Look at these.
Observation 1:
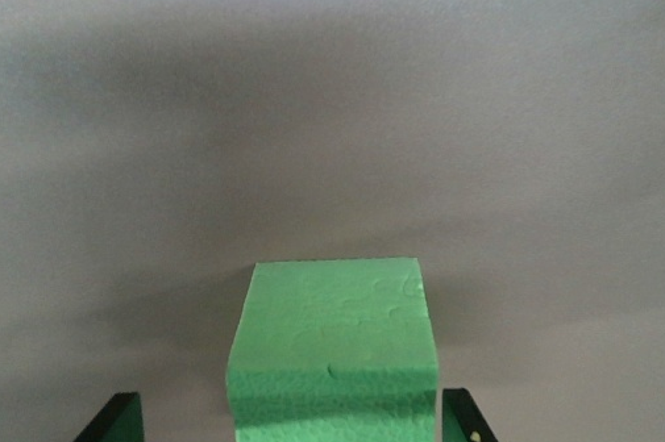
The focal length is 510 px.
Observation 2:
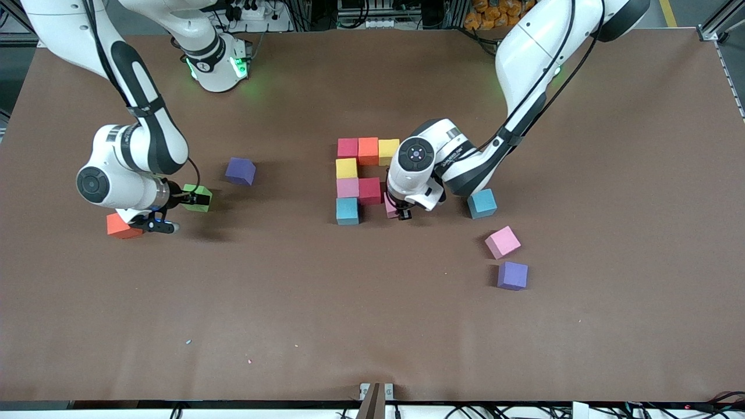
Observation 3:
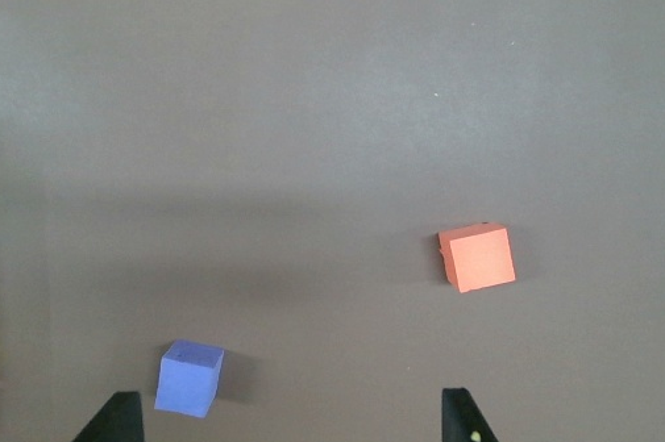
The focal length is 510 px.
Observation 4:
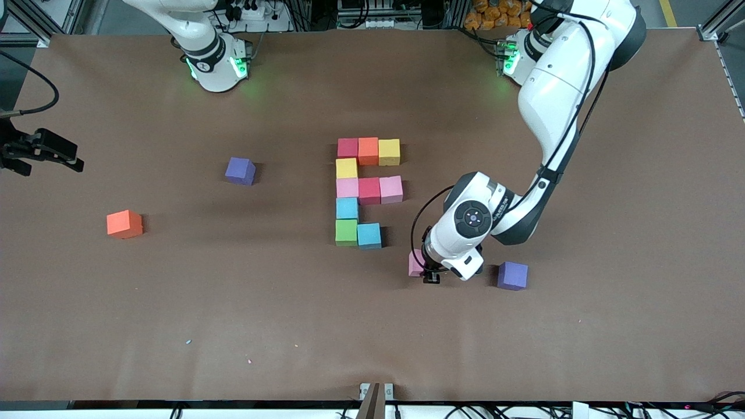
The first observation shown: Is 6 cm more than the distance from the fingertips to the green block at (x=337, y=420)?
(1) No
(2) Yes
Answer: (2)
